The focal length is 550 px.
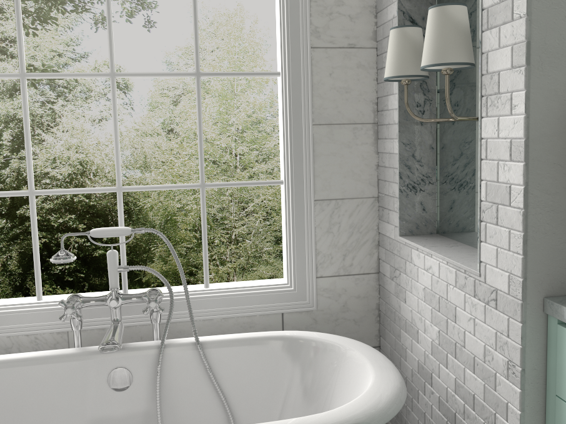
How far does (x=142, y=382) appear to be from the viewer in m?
2.36

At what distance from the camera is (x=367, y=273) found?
2.80 m

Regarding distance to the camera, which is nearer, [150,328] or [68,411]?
[68,411]

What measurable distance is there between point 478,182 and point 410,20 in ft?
3.12

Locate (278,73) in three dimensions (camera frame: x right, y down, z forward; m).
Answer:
(-0.02, -0.66, 2.62)

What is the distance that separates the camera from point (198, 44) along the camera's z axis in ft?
8.34

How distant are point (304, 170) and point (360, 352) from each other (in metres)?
0.90

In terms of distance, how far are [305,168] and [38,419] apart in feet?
5.15

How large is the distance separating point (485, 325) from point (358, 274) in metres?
1.02

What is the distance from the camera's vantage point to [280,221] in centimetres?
792

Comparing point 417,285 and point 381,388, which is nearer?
point 381,388

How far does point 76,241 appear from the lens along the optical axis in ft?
24.5

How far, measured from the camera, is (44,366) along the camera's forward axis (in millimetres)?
2299

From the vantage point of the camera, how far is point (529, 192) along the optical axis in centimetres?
156

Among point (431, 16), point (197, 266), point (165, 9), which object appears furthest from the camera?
point (197, 266)

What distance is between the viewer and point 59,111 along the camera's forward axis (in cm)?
722

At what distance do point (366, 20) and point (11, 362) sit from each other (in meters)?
2.17

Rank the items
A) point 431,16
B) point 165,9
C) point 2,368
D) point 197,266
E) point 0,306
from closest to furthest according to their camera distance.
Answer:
point 431,16
point 2,368
point 0,306
point 165,9
point 197,266

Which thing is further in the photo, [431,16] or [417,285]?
[417,285]

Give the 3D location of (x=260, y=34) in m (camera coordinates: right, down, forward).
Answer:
(-0.31, -2.44, 7.53)

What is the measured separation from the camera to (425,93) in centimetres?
243

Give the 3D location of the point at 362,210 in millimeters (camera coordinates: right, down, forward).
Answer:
(396, -7, 2751)

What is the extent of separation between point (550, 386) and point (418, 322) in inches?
29.9
